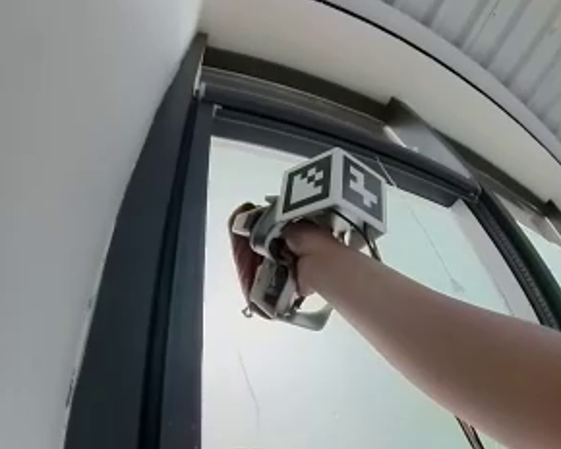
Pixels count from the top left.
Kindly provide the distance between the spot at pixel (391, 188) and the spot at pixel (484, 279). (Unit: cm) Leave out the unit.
35.1
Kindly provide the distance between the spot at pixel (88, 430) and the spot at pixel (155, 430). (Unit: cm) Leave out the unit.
4.8
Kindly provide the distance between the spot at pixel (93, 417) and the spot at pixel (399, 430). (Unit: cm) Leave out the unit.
35.2
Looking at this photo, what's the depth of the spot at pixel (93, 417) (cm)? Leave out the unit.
12.1
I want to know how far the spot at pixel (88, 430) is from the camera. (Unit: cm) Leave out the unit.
11.3
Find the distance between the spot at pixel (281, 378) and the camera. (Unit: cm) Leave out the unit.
29.9
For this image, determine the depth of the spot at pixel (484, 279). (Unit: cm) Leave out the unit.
70.9
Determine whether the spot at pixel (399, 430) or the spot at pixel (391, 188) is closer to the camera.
spot at pixel (399, 430)
